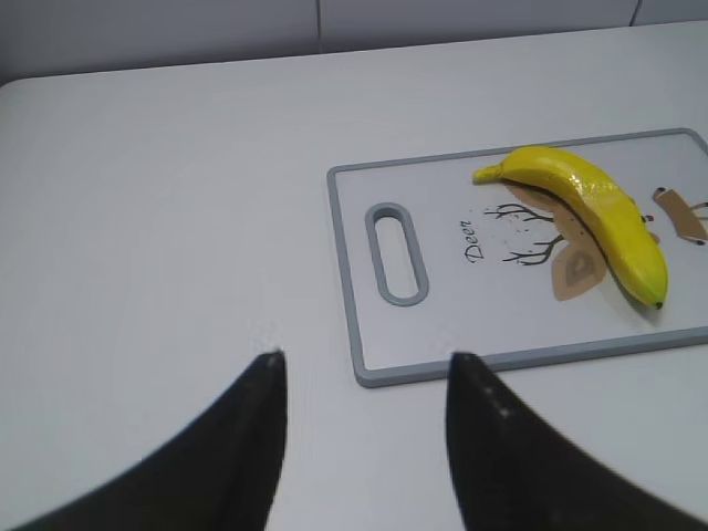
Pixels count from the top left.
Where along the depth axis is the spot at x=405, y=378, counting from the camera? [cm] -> Around 37.8 cm.
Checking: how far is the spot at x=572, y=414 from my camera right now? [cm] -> Looks like 35.9 cm.
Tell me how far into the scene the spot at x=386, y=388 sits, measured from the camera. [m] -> The spot at x=386, y=388 sits about 0.378 m away.
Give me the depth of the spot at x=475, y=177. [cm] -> Around 49.8 cm.
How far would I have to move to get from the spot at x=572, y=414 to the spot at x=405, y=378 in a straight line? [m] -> Looks like 0.111 m.
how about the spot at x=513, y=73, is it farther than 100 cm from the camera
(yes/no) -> No
